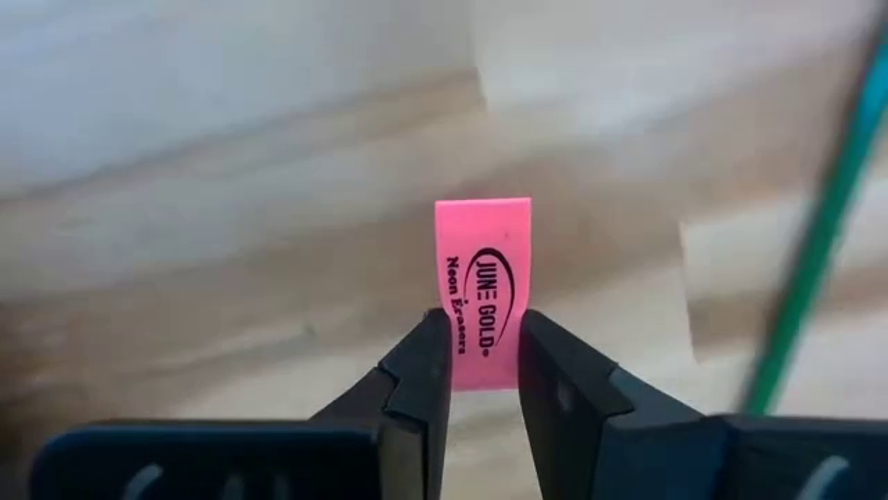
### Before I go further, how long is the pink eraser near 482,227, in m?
I'd say 0.043 meters.

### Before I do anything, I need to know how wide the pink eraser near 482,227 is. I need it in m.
I'd put it at 0.019 meters.

